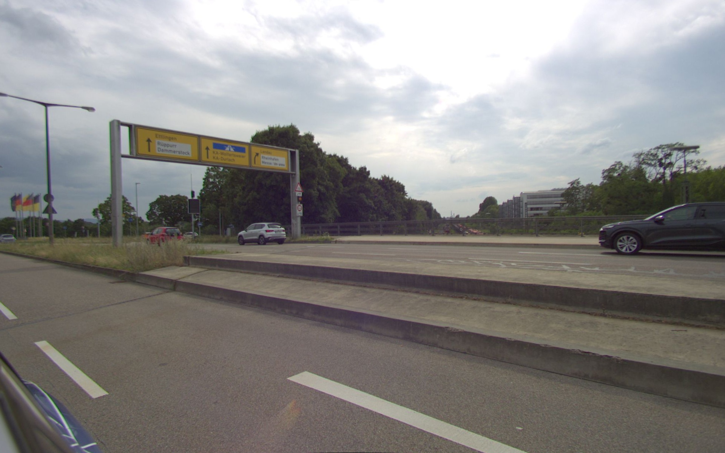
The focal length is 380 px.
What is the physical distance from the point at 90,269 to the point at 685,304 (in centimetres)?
1810

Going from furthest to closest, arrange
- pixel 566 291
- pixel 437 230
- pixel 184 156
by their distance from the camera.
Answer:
pixel 437 230 > pixel 184 156 > pixel 566 291

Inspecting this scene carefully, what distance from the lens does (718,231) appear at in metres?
11.2

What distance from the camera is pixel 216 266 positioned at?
36.4 ft

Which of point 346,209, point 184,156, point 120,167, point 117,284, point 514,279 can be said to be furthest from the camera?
point 346,209

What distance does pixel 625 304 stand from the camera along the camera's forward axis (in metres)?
4.61

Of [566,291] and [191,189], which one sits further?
[191,189]

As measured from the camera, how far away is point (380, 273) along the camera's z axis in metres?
7.38

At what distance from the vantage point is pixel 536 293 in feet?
17.2

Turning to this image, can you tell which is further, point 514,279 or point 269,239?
point 269,239

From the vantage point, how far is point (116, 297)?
31.9 feet

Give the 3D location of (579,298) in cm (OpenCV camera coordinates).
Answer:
(292, 93, 493)

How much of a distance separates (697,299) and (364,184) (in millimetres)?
52482

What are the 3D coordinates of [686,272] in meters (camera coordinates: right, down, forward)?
(7.00, 0.97, 8.01)

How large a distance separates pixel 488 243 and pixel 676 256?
7814mm

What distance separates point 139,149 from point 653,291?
2307 centimetres

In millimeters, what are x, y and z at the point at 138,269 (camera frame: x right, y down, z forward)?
(-6947, 1376, 11953)

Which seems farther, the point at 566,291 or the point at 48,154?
the point at 48,154

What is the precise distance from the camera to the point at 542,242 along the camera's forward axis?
17852 millimetres

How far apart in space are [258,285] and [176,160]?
668 inches

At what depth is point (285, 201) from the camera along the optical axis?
38.8 metres

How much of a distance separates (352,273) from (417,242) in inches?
595

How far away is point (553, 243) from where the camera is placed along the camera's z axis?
1745cm
